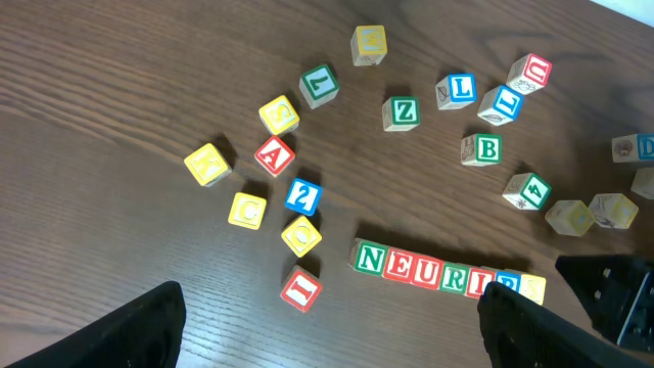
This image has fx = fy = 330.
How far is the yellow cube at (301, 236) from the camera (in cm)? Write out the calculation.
Physical size ≈ 3.1 cm
Edge pixels: (290, 224), (311, 248)
Apparent size = √((311 − 290)² + (248 − 224)²) = 32 px
Depth = focal length × physical size ÷ apparent size = 330 × 3.1 ÷ 32 = 32.0 cm
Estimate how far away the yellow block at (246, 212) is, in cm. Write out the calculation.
Physical size ≈ 3.0 cm
Edge pixels: (243, 226), (251, 195)
Apparent size = √((251 − 243)² + (226 − 195)²) = 32 px
Depth = focal length × physical size ÷ apparent size = 330 × 3.0 ÷ 32 = 30.9 cm
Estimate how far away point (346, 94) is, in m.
0.366
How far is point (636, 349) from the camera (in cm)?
25.0
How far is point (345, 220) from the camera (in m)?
0.357
